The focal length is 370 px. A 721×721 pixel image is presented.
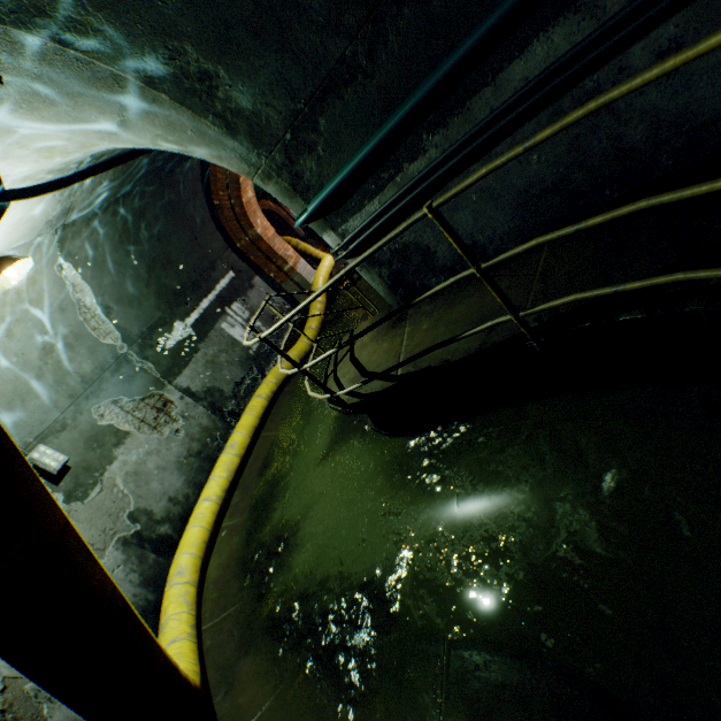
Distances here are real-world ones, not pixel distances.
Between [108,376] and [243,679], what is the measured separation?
4890 mm

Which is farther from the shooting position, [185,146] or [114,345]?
[114,345]

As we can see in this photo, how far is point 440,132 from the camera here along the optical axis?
3.13 metres

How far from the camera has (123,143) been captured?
3.43 meters

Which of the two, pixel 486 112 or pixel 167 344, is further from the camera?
pixel 167 344

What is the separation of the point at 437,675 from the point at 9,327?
20.2 ft

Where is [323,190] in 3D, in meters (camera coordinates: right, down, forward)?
(-0.36, -1.68, 3.64)

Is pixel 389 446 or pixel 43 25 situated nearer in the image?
pixel 43 25

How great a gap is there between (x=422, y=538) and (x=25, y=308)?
5869 millimetres

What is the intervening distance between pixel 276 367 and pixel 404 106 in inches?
248

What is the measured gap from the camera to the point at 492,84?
9.05 ft

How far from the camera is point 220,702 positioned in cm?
350

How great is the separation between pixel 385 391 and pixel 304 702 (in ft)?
8.87

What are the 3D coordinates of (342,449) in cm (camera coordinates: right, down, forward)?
(-28, 135, 559)

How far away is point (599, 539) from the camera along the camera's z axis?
2.46 metres

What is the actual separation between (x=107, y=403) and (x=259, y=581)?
376cm

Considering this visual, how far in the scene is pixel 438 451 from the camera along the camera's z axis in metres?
3.98

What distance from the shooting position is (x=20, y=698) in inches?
112

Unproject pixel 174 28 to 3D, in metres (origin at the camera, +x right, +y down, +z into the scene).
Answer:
(-1.32, -2.35, 2.60)

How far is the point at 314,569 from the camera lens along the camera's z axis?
4299 mm

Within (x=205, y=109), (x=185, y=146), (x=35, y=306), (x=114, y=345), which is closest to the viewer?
(x=205, y=109)

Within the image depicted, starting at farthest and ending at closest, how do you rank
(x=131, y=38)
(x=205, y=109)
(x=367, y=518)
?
1. (x=367, y=518)
2. (x=205, y=109)
3. (x=131, y=38)

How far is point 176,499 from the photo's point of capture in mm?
6010
